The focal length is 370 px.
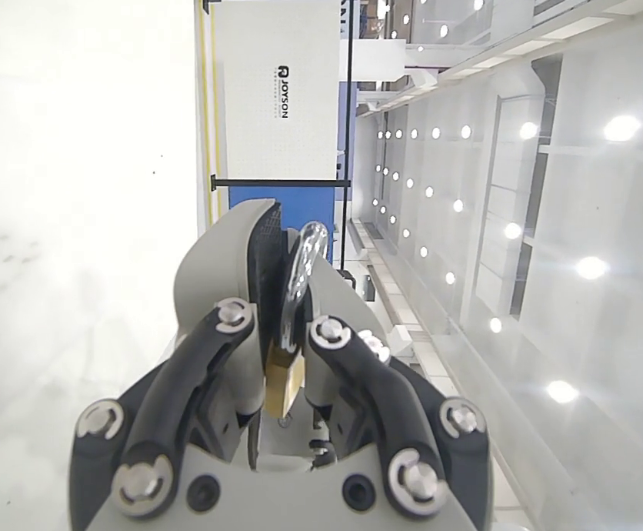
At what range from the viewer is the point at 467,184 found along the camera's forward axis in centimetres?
603.8

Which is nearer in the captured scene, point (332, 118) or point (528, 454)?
point (332, 118)

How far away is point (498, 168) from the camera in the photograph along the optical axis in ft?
17.740

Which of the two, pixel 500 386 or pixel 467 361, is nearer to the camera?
pixel 500 386

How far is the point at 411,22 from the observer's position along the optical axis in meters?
6.267

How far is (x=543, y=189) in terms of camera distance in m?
4.747

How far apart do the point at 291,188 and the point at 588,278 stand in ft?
11.640

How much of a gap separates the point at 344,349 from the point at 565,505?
603.9 cm

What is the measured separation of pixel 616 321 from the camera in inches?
156.39

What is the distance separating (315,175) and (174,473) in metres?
2.924

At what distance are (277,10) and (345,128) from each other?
977mm

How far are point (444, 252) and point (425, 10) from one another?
13.716ft

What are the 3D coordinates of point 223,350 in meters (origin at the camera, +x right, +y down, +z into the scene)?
(-0.023, 0.020, 0.086)

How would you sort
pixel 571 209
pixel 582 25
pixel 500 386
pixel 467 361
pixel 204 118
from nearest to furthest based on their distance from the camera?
pixel 204 118 < pixel 582 25 < pixel 571 209 < pixel 500 386 < pixel 467 361

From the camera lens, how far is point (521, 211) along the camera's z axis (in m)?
5.091

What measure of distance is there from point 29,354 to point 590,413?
5.402 m

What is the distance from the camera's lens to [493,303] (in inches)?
222.29

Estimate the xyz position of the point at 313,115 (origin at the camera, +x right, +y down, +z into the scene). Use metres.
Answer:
(-0.058, -1.137, 2.712)

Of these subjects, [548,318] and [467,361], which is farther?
[467,361]

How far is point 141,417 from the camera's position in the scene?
0.230 feet

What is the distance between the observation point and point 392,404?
3.02 inches

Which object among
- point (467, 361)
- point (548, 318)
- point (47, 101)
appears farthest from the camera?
point (467, 361)

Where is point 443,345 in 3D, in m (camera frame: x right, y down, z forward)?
(2.116, 1.391, 6.661)
